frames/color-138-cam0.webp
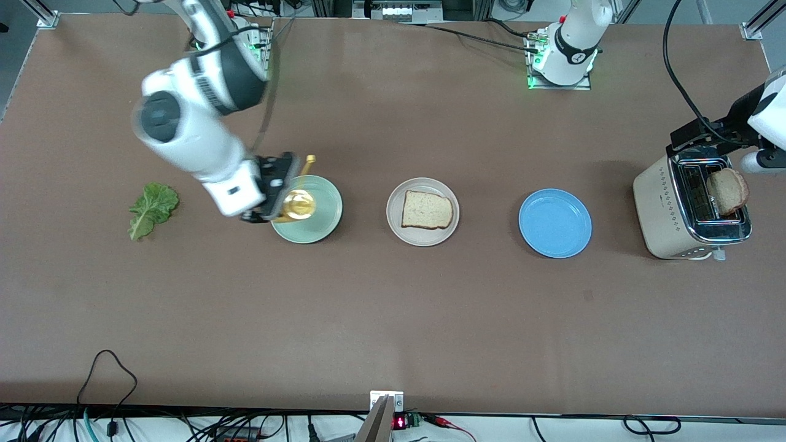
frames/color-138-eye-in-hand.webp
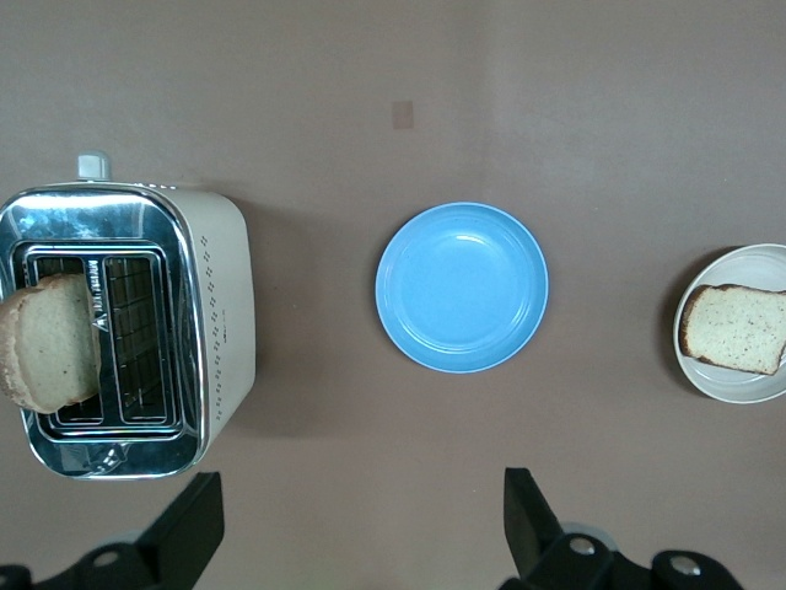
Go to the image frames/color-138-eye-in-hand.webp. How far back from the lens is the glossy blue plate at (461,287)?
0.561 meters
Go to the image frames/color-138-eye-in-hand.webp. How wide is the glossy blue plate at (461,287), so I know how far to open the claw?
0.201 meters
